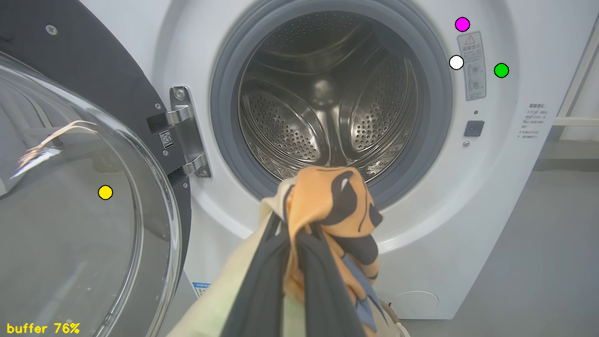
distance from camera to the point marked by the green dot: 27.1 cm
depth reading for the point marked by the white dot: 27.6 cm
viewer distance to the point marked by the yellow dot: 24.1 cm
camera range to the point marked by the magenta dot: 25.6 cm
